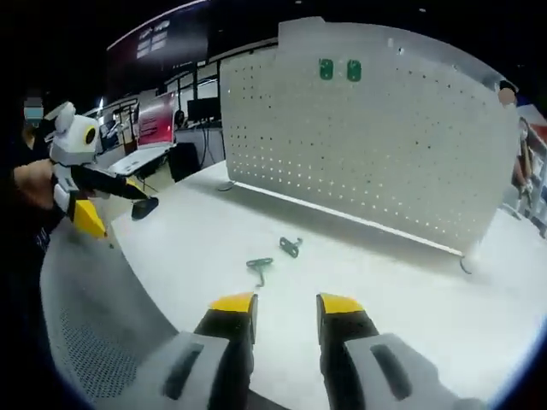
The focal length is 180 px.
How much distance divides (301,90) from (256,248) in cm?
32.1

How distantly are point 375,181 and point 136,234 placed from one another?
0.558 m

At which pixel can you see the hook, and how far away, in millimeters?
(260, 268), 279 millimeters

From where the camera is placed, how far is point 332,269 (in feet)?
0.921

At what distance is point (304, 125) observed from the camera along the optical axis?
13.47 inches

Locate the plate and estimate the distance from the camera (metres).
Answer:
(291, 247), 0.304 metres

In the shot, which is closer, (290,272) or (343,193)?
(290,272)

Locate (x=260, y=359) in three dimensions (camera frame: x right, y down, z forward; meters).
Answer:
(-0.029, 0.178, 0.159)

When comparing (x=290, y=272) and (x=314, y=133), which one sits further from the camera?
(x=314, y=133)

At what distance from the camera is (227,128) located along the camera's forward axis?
44.7cm

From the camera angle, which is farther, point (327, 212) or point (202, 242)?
point (327, 212)

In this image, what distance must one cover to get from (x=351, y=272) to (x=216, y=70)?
17.224ft

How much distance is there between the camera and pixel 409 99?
21.0cm

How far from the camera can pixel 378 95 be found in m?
0.238

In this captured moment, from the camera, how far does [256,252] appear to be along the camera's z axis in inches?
12.30

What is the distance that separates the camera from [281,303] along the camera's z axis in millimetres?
229

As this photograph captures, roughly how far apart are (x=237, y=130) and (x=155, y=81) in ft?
1.707

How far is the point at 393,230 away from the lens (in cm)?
35.5

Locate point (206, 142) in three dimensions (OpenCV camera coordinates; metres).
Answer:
(-1.085, -0.941, 2.226)
